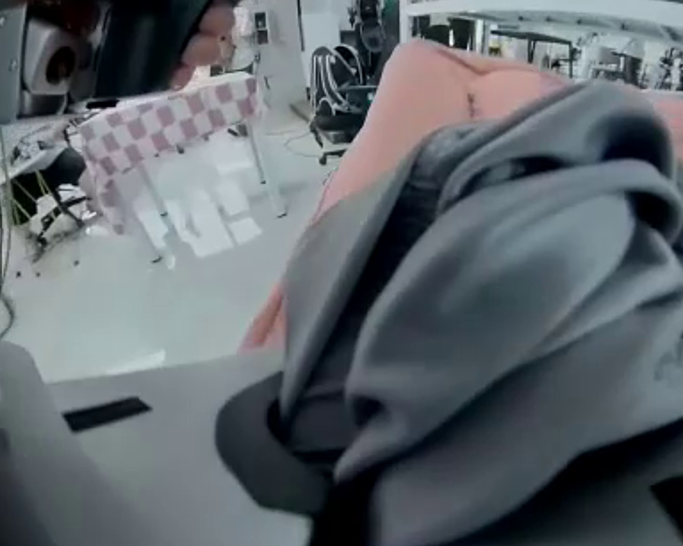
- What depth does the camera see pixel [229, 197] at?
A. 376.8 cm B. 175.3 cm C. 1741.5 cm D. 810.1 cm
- B
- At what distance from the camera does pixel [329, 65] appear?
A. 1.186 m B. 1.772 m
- A
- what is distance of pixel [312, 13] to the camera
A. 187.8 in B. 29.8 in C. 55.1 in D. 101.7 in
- D
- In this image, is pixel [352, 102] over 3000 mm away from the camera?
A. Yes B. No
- B
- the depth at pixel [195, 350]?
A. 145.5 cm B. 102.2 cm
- B
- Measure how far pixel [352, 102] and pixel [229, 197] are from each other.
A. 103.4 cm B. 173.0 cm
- A
